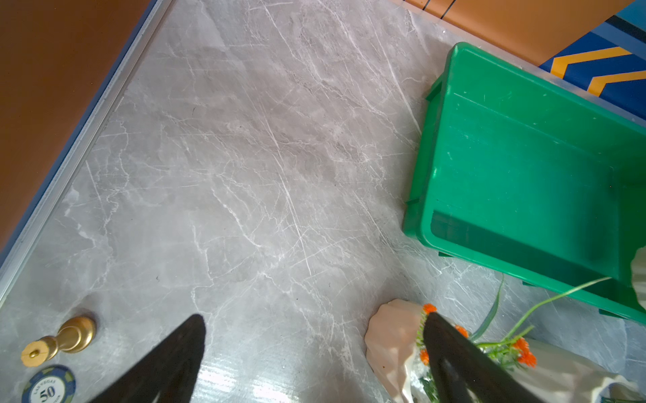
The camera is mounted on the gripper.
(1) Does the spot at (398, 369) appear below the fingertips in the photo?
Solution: Yes
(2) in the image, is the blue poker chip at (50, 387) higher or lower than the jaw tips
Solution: Lower
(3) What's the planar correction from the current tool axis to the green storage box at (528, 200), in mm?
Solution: 308 millimetres right / 64 millimetres down
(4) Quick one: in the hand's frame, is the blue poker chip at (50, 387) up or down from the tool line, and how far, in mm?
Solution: 147 millimetres down
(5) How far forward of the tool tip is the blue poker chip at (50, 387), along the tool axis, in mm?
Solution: Approximately 48 millimetres
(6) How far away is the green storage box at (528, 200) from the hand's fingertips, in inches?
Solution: Approximately 15.4 inches
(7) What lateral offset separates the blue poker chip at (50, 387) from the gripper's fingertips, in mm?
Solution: 240 millimetres left
